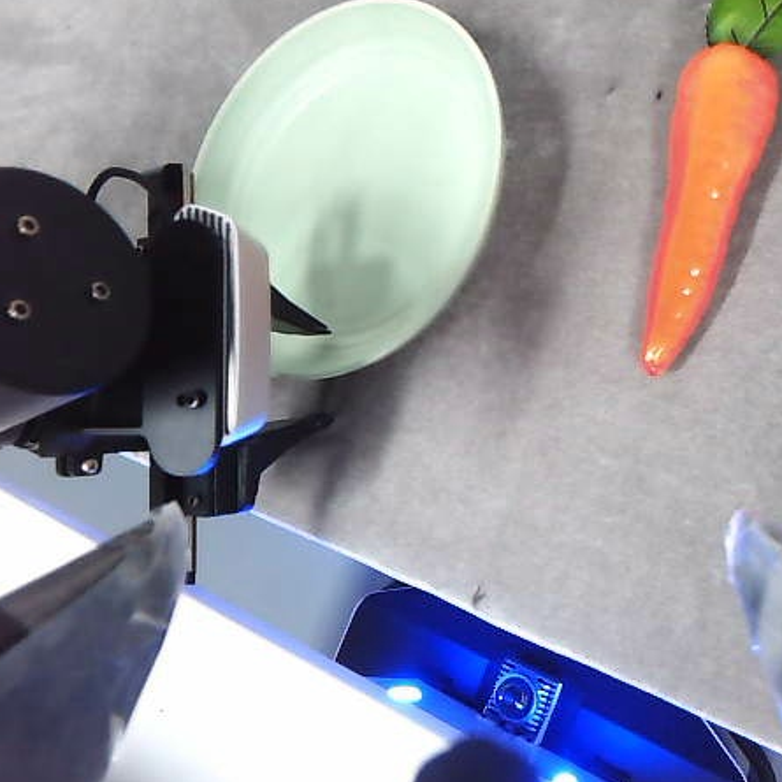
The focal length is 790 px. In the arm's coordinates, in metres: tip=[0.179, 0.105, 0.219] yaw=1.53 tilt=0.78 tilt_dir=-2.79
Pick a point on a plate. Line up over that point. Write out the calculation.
Plate: pixel (362, 173)
Where the gripper would land: (643, 609)
Offset right in the picture ≈ -0.135 m
Offset up in the picture ≈ 0.230 m
Picture right, in the arm's axes = (cos(yaw), sin(yaw)) = (cos(1.53), sin(1.53)) = (0.041, 0.999)
Picture up, in the arm's axes = (-sin(yaw), cos(yaw)) = (-0.999, 0.041)
Move = offset right * picture right + offset up * picture up = -0.135 * (0.041, 0.999) + 0.230 * (-0.999, 0.041) = (-0.235, -0.125) m
Goal = tip + move = (0.179, 0.105) + (-0.235, -0.125) = (-0.056, -0.020) m
Distance to move = sqrt((-0.235)^2 + (-0.125)^2) = 0.266 m
Lined up before the move (within 0.02 m)? 0.266 >= 0.02, so no
